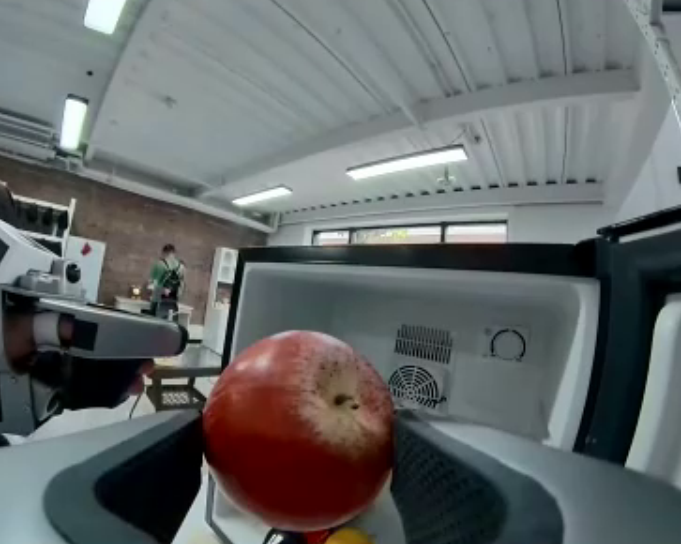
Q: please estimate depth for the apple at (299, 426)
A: roughly 7.7 cm
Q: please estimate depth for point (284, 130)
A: roughly 275.1 cm
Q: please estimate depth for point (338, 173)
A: roughly 359.0 cm
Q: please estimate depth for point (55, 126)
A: roughly 223.8 cm
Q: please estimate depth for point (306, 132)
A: roughly 277.7 cm
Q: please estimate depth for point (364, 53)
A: roughly 171.6 cm
